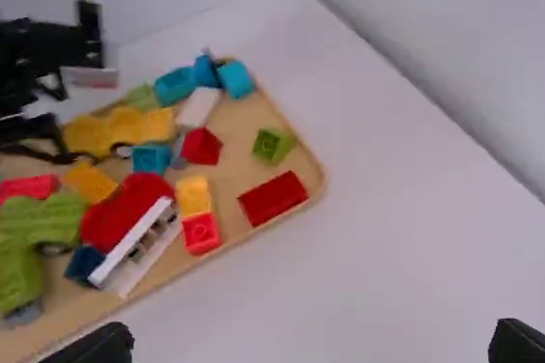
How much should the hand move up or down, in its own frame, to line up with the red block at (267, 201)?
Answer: Down: 9.1 centimetres
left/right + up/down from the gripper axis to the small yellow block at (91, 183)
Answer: Left: 23.8 centimetres; down: 8.5 centimetres
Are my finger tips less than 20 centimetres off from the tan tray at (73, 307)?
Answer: No
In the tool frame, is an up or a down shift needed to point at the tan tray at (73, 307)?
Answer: Down
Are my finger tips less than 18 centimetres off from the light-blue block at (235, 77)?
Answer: No
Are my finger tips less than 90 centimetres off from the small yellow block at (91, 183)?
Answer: Yes
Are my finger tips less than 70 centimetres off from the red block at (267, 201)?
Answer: Yes
